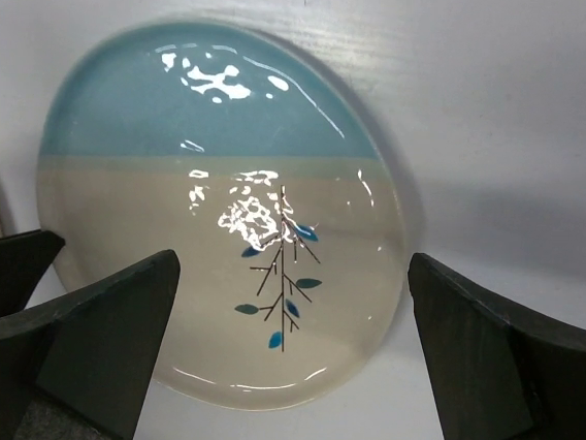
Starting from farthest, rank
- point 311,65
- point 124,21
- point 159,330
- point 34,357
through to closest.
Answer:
1. point 124,21
2. point 311,65
3. point 159,330
4. point 34,357

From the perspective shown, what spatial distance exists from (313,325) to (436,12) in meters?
0.152

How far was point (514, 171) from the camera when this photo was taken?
0.156 m

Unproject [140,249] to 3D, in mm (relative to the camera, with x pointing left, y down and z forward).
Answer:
(86, 16, 231)

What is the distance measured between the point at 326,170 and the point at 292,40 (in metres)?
0.056

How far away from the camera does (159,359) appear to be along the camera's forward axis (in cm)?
25.7

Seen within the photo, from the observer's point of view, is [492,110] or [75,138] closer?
[492,110]

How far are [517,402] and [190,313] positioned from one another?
7.55 inches

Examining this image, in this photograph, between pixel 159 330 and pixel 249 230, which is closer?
pixel 159 330

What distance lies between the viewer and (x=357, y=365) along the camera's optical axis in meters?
0.210

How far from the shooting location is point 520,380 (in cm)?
7.2

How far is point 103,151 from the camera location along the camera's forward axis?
8.55 inches

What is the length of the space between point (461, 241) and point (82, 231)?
0.209 m

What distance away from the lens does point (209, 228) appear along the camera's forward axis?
0.211m

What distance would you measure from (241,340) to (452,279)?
0.482ft

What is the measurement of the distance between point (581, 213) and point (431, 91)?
0.075 meters

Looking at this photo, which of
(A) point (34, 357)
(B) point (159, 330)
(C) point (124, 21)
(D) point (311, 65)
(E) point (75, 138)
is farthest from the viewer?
(E) point (75, 138)

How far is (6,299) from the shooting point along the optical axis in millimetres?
217

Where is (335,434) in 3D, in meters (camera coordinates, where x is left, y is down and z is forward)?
(-0.024, 0.122, 0.231)

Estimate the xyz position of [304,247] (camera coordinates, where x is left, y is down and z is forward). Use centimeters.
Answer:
(-0.6, 1.3, 19.7)

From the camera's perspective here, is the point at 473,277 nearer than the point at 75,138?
Yes

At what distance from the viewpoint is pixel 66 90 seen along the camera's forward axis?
0.210 metres

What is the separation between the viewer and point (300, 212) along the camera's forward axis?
0.191 m
